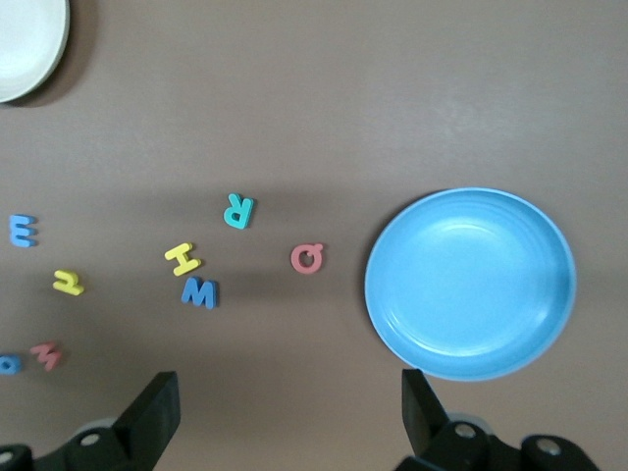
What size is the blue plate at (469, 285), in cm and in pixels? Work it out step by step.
Actual span: about 19.7 cm
Edge pixels: (365, 284), (575, 284)
Span in the image = 575 - 365 = 210 px
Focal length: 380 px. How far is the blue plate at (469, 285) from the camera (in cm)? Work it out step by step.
Depth = focal length * actual span / span in the image = 380 * 19.7 / 210 = 35.6 cm
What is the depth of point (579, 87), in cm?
34.9
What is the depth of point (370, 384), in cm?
42.7
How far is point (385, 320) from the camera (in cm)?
39.4
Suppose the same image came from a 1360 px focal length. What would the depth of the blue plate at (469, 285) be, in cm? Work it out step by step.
Depth = focal length * actual span / span in the image = 1360 * 19.7 / 210 = 127.6 cm
